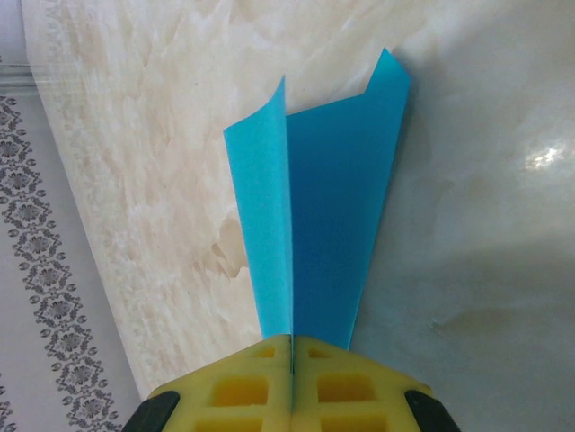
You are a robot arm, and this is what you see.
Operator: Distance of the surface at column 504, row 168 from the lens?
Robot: about 2.7 inches
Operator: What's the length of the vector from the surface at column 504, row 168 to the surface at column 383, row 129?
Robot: about 1.1 inches
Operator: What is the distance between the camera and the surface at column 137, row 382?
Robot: about 23.0 inches
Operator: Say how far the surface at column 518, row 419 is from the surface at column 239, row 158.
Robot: about 4.5 inches
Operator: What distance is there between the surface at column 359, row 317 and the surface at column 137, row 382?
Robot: about 23.4 inches
